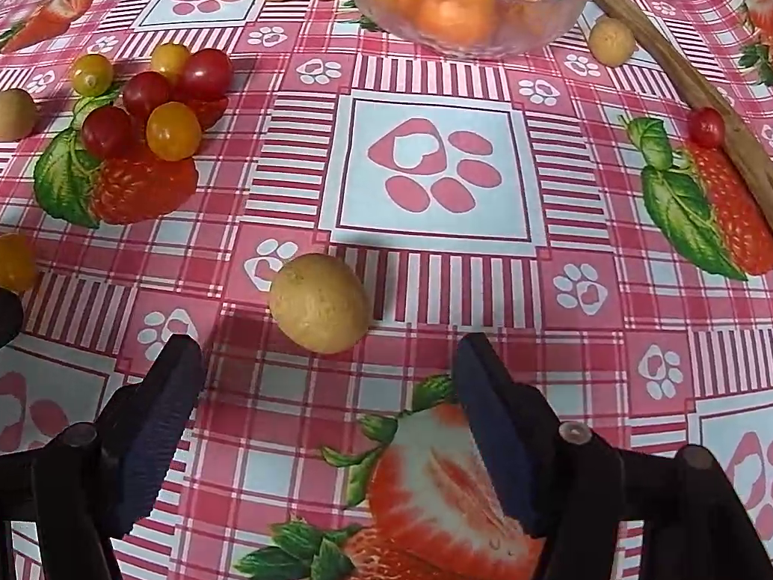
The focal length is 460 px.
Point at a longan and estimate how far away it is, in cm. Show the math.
Position in the image: (321, 302)
Opposite edges: (279, 271), (362, 337)
Size in the image = √((362 - 279)² + (337 - 271)²) = 106 px
Physical size ≈ 2.8 cm
Depth = focal length × physical size / size in the image = 460 × 2.8 / 106 = 12.2 cm
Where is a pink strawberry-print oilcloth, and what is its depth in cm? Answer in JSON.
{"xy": [442, 171], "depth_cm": 15.9}
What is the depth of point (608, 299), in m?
0.127
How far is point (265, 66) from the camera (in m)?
0.196
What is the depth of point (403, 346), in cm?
12.6
